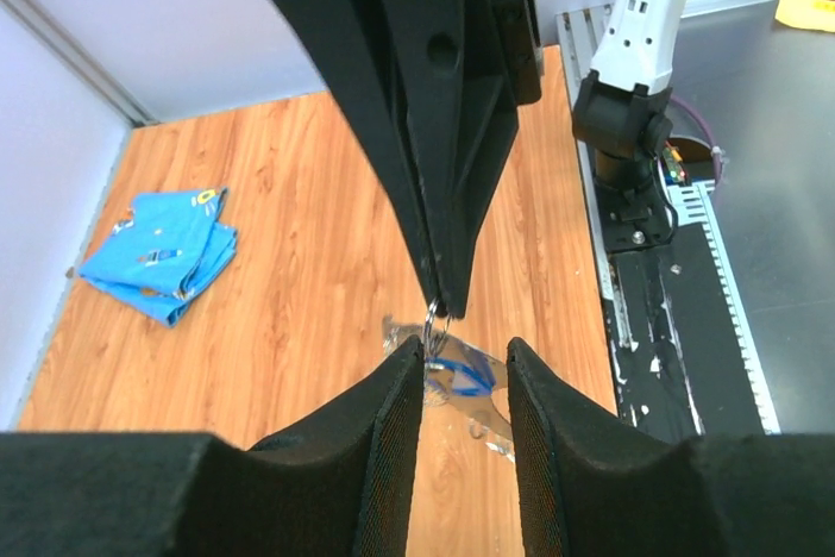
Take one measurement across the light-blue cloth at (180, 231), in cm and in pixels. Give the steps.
Physical size ≈ 18.9 cm
Endpoints: (126, 301), (215, 188)
Size in the image = √((215 − 126)² + (301 − 188)²) = 144 px
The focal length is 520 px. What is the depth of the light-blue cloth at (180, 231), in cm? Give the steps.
Depth = focal length × physical size / size in the image = 520 × 18.9 / 144 = 68.2 cm
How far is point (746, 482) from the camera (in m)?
0.032
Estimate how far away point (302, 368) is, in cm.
57.2
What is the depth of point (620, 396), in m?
0.484
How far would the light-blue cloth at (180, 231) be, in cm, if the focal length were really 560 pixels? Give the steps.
Depth = focal length × physical size / size in the image = 560 × 18.9 / 144 = 73.5 cm
